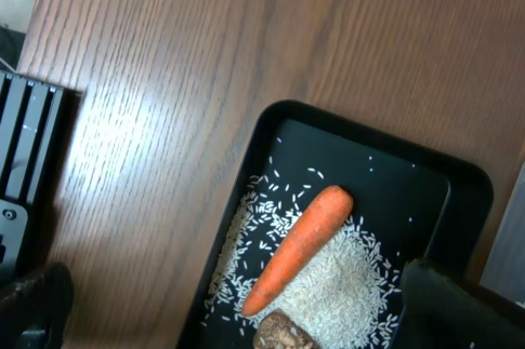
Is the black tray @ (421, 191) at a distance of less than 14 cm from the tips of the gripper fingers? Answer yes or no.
no
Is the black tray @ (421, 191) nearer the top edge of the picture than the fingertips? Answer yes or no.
yes
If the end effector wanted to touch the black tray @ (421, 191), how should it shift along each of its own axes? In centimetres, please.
right 15.7 cm; down 8.7 cm; forward 18.4 cm
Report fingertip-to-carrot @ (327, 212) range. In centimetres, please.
around 19.7 cm
